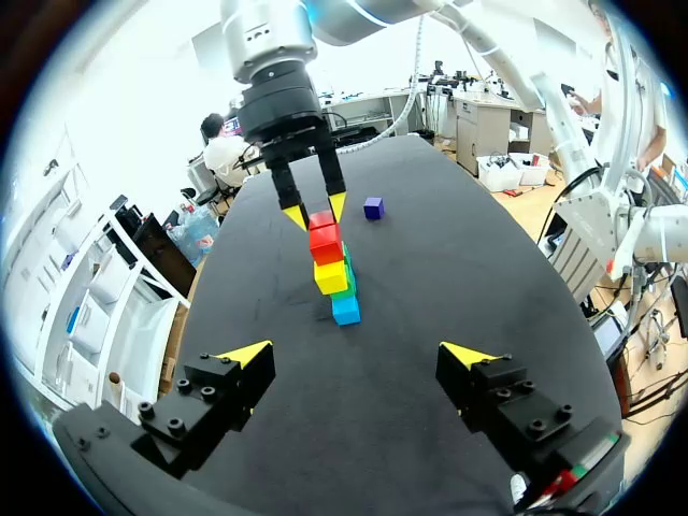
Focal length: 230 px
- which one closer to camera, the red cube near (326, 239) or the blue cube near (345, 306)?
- the red cube
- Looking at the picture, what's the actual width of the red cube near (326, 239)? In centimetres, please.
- approx. 3.4 centimetres
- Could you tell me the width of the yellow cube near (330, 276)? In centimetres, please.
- approx. 3.4 centimetres
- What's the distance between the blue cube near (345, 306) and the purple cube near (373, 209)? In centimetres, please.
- approx. 21.5 centimetres
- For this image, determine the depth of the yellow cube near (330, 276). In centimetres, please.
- approx. 24.4 centimetres
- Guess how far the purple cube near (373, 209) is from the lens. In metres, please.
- approx. 0.419 metres
